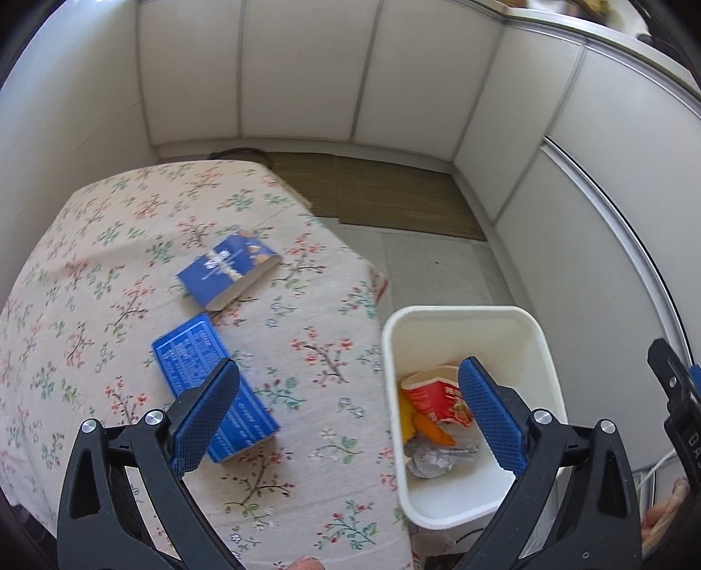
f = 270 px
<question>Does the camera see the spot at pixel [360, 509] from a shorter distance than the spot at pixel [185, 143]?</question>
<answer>Yes</answer>
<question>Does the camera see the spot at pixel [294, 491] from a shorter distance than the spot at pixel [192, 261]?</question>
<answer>Yes</answer>
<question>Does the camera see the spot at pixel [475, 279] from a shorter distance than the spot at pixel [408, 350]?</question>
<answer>No</answer>
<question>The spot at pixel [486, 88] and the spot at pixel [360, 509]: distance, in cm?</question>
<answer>~105.6 centimetres</answer>
